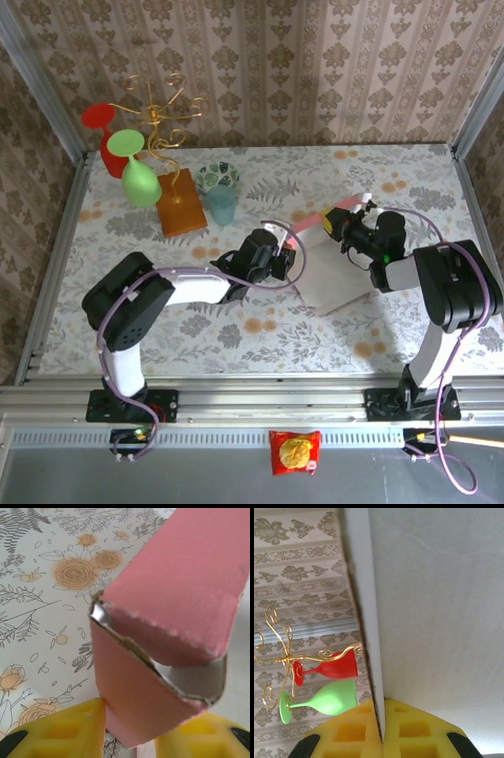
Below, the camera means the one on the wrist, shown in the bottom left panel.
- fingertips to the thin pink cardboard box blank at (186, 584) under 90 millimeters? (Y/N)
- Y
